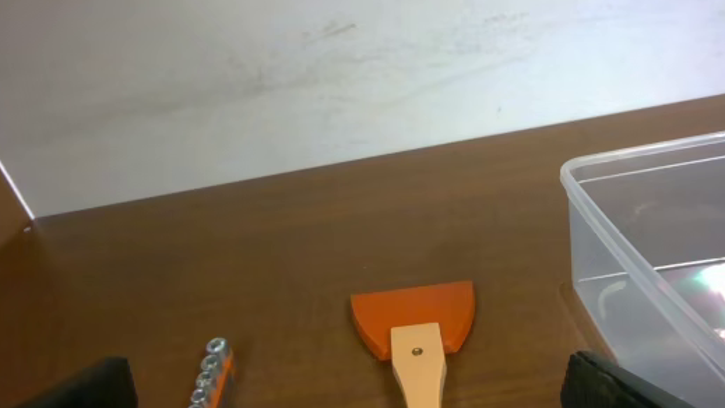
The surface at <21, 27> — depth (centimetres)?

56.2 cm

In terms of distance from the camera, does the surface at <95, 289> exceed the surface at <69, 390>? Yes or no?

yes

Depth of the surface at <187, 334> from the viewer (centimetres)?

37.4 cm

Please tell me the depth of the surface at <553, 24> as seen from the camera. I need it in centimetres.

55.4 cm

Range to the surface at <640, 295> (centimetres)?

22.2 cm

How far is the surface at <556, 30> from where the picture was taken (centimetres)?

55.8 cm

